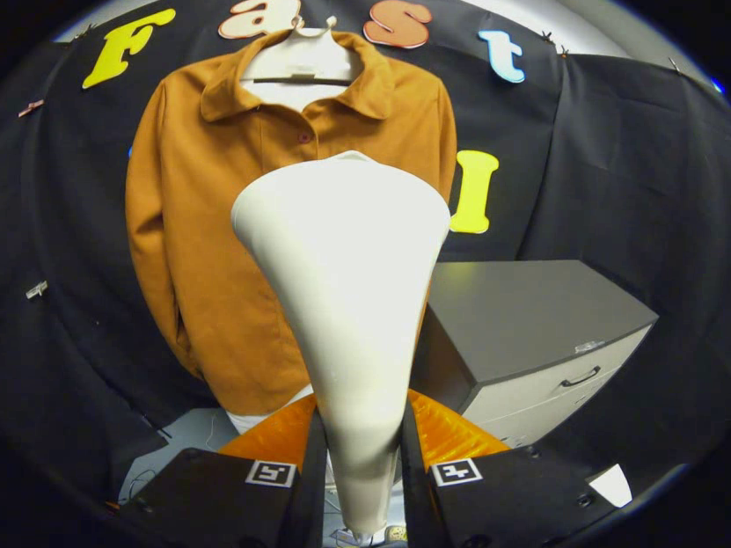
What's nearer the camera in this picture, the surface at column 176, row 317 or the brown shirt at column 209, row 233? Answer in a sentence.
From the camera's viewpoint, the closer of the surface at column 176, row 317 and the brown shirt at column 209, row 233 is the brown shirt at column 209, row 233.
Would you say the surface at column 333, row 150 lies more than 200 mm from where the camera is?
yes
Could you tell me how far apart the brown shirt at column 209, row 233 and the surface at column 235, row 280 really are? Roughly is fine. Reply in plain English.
Straight-line distance, the brown shirt at column 209, row 233 to the surface at column 235, row 280: 76 mm.
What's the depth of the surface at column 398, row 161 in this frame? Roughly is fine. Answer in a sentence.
In camera coordinates, the surface at column 398, row 161 has a depth of 330 mm.
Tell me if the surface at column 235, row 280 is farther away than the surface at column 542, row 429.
no
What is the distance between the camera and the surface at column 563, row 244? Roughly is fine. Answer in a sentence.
The z-distance from the camera to the surface at column 563, row 244 is 952 mm.
